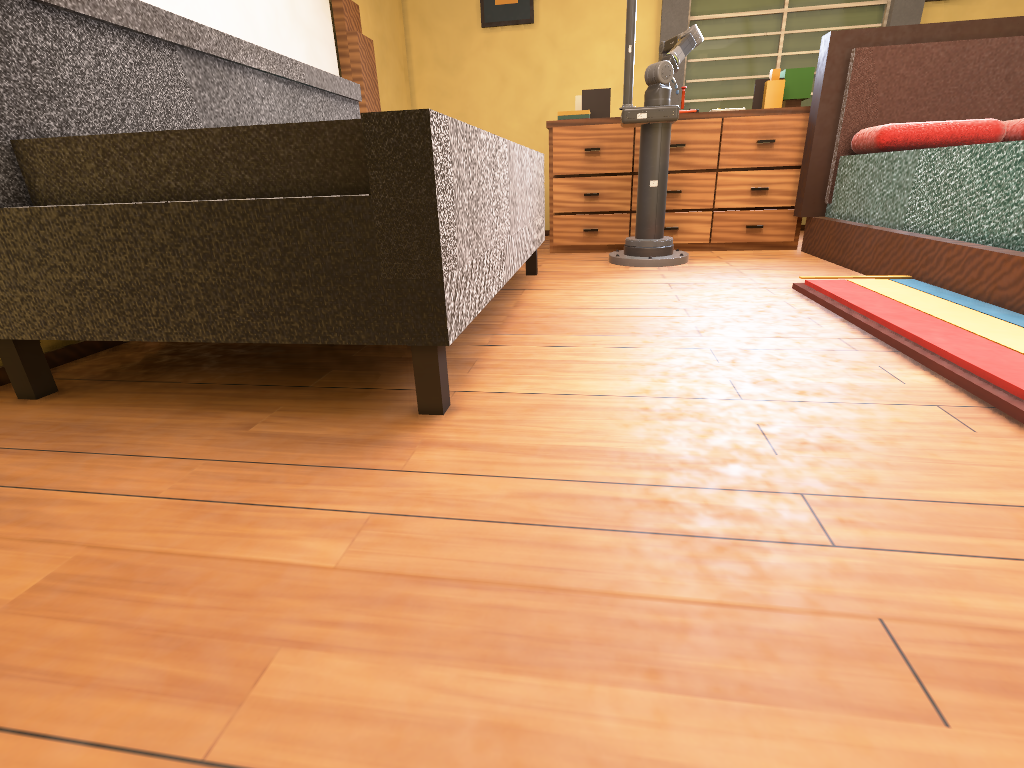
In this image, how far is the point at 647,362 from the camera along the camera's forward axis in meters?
1.46

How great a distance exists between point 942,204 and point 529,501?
2.30 m

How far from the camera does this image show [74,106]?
1280 millimetres

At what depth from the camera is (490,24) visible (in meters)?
4.25

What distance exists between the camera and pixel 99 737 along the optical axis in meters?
0.51

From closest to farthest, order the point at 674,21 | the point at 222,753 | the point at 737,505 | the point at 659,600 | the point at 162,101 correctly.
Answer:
the point at 222,753, the point at 659,600, the point at 737,505, the point at 162,101, the point at 674,21

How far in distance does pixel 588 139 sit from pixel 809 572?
3.23m

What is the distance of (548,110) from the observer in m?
4.44

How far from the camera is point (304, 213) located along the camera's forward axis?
1013 millimetres

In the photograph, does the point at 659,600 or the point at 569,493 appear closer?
the point at 659,600

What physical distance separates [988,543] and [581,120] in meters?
3.25

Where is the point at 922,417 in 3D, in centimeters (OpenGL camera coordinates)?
(86.8, -7.1, -108.3)

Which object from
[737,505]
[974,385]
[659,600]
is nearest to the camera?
[659,600]

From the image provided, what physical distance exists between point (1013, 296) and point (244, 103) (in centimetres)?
269.3

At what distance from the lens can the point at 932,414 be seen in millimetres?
1095

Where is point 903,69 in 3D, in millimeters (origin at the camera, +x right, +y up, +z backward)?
(2131, 1712, -2787)

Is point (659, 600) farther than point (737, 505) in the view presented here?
No

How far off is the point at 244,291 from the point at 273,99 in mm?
1391

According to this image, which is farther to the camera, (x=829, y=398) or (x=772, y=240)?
(x=772, y=240)

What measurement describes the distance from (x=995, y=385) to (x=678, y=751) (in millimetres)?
1194

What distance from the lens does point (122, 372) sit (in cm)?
154.5

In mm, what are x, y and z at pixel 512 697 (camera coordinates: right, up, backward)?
(1, -324, -529)

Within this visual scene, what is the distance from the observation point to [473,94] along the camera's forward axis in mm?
4483
